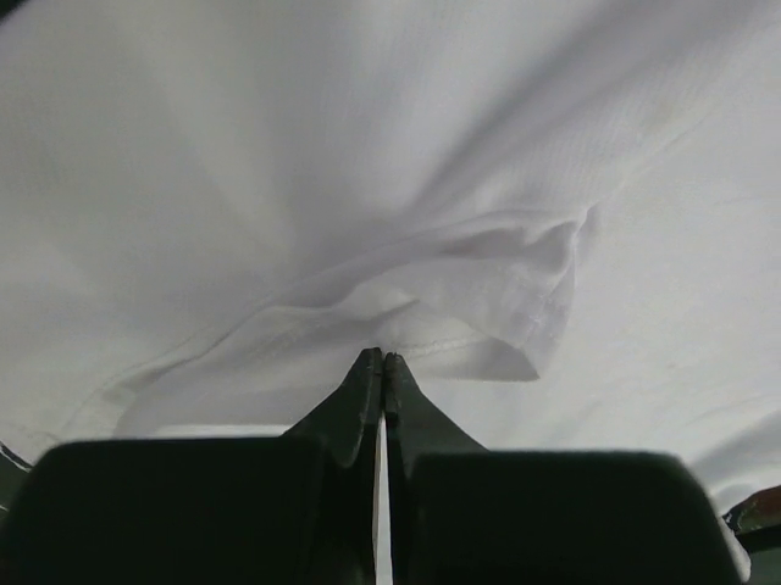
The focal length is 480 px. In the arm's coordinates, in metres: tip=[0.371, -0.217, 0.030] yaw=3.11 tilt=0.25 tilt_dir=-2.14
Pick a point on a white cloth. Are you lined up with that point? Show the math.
White cloth: at (253, 191)
Spot straight below the gripper: (383, 339)
Error right in the picture ~ -0.034 m
Error up in the picture ~ 0.051 m
Picture right, in the arm's axes = (cos(yaw), sin(yaw)) = (cos(3.11), sin(3.11)) = (-1.000, 0.032)
Picture up, in the arm's axes = (-sin(yaw), cos(yaw)) = (-0.032, -1.000)
Move = error right * picture right + error up * picture up = -0.034 * (-1.000, 0.032) + 0.051 * (-0.032, -1.000) = (0.032, -0.052) m
New position = tip + move = (0.371, -0.217) + (0.032, -0.052) = (0.403, -0.269) m
Length of the move = sqrt(0.032**2 + (-0.052)**2) = 0.061 m
Lined up (within 0.02 m)? 0.061 >= 0.02, so no
